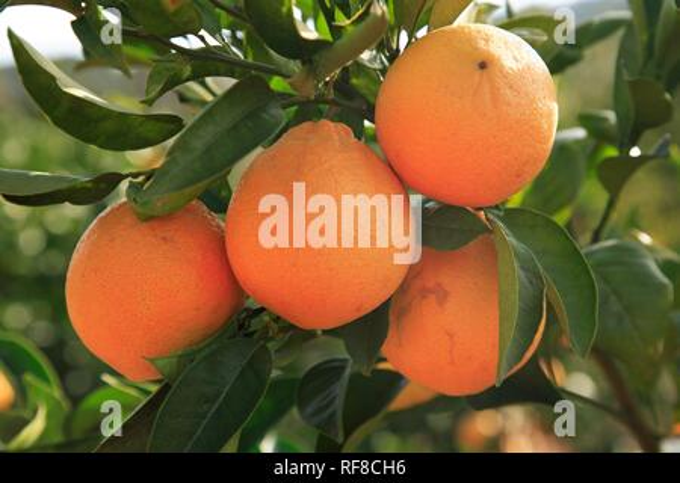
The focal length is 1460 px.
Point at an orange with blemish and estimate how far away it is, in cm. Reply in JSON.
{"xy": [467, 115], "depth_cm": 59.3}
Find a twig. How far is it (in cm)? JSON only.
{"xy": [207, 53], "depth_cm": 63.9}
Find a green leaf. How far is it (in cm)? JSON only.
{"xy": [86, 106], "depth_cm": 61.9}
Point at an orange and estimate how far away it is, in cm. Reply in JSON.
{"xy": [307, 263], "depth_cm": 59.4}
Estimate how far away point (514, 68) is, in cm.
60.7
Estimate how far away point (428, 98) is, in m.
0.594
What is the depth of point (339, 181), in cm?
59.3
